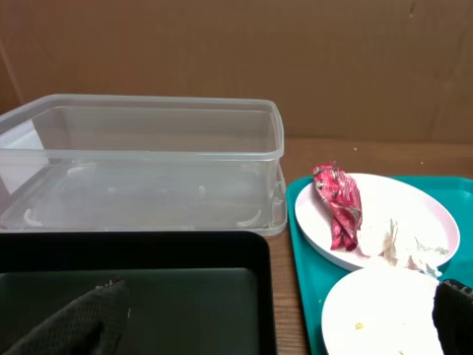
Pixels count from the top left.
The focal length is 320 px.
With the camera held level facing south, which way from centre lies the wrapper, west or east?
west

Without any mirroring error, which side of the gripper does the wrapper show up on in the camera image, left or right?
right

